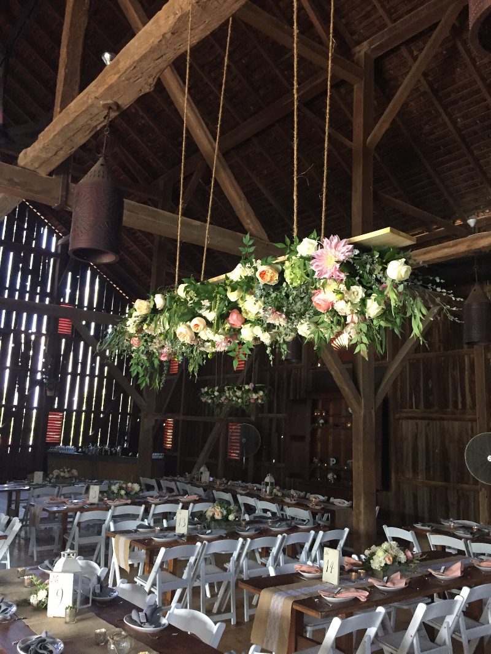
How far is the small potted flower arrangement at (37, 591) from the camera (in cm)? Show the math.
Edge pixels: (40, 577), (37, 608)
Real size ≈ 17.8 cm
Apparent size = √((40 − 37)² + (608 − 577)²) = 31 px
Focal length ≈ 530 px
Distance = focal length × real size ÷ apparent size = 530 × 17.8 ÷ 31 = 304.3 cm
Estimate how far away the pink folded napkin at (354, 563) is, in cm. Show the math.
Edge pixels: (343, 563), (362, 563)
Real size ≈ 15.4 cm
Apparent size = 362 − 343 = 19 px
Distance = focal length × real size ÷ apparent size = 530 × 15.4 ÷ 19 = 429.6 cm
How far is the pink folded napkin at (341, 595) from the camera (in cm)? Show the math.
Edge pixels: (320, 595), (369, 594)
Real size ≈ 33.2 cm
Apparent size = √((369 − 320)² + (595 − 594)²) = 49 px
Distance = focal length × real size ÷ apparent size = 530 × 33.2 ÷ 49 = 359.1 cm
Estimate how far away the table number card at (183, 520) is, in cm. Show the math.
Edge pixels: (183, 509), (181, 535)
Real size ≈ 25.8 cm
Apparent size = √((183 − 181)² + (535 − 509)²) = 26 px
Distance = focal length × real size ÷ apparent size = 530 × 25.8 ÷ 26 = 525.9 cm
